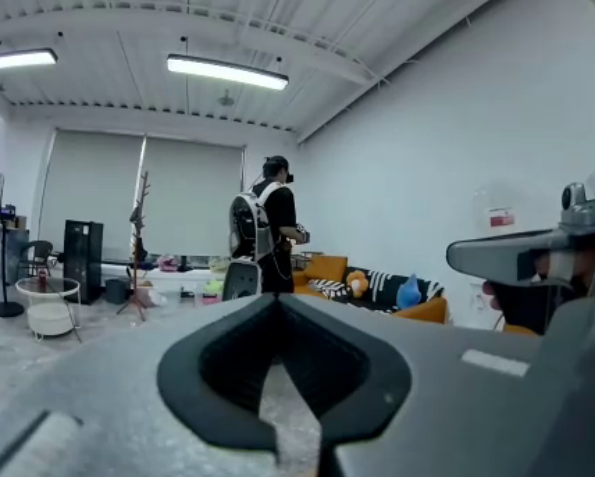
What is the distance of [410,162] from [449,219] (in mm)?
636

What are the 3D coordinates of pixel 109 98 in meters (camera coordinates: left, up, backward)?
(2.744, 1.949, -1.864)

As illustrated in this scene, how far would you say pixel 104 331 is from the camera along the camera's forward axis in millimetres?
1471

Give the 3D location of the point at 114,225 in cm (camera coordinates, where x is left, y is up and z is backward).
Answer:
(280.0, 7.1, -254.1)

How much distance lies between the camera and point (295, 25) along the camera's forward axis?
50.48 inches

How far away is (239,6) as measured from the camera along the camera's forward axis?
3.326 feet

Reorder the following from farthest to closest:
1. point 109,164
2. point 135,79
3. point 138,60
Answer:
point 109,164
point 135,79
point 138,60

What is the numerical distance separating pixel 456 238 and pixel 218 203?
125.15 inches

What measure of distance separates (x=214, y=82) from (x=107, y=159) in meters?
2.171

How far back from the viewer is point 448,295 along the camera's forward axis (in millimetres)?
1526

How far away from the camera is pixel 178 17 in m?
0.948

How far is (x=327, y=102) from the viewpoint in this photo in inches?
100.63

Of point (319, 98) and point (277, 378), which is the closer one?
point (277, 378)

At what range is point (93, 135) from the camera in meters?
2.163

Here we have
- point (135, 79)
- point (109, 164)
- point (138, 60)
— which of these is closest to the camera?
point (138, 60)

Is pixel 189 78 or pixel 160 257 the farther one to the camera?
pixel 160 257

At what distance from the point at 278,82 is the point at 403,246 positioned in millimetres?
1950

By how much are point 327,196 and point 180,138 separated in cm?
251.7

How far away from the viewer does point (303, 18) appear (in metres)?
1.204

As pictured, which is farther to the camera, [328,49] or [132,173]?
[132,173]

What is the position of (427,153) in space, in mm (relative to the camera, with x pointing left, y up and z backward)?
(-1169, 693, -1623)

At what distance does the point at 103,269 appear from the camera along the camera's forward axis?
2.373 metres

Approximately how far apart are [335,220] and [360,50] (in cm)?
204.4
